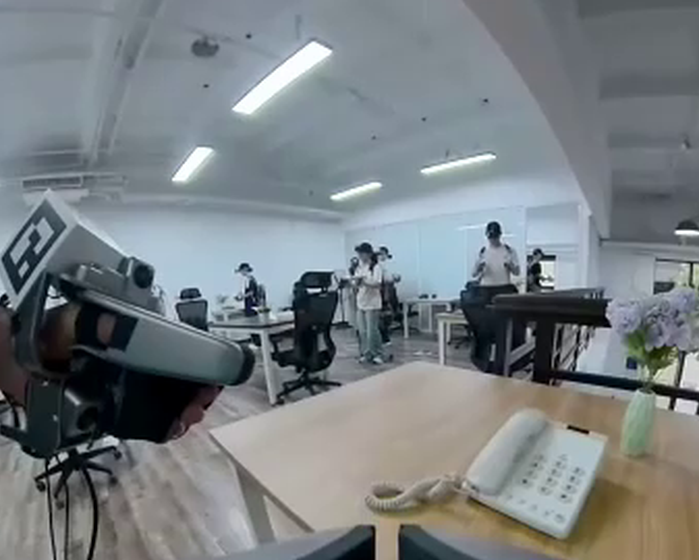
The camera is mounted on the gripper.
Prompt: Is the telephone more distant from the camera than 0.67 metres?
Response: No

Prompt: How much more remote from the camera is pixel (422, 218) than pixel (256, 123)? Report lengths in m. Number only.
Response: 1.23

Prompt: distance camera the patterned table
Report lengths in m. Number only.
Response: No patterned table in view

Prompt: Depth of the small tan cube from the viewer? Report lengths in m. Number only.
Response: No small tan cube in this image

